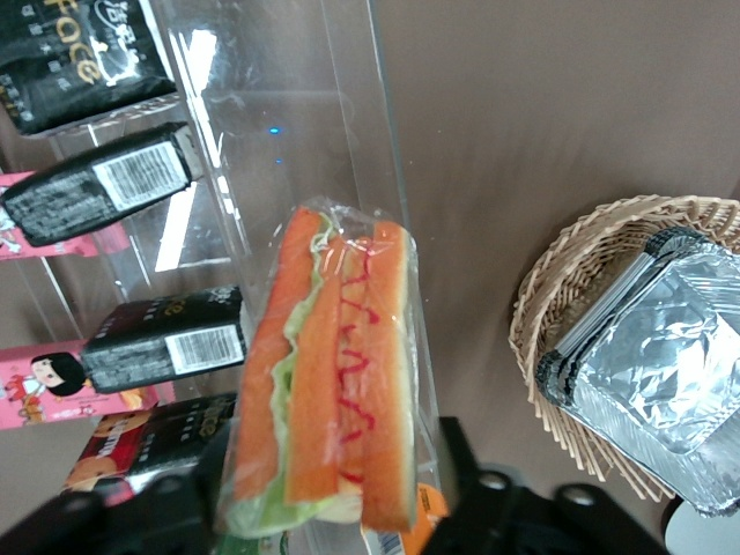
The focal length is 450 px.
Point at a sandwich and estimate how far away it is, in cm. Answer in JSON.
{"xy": [322, 439], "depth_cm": 11.1}
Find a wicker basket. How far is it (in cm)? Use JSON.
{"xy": [567, 266], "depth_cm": 31.4}
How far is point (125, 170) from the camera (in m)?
0.18
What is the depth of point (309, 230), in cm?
17.3
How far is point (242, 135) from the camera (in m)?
0.31
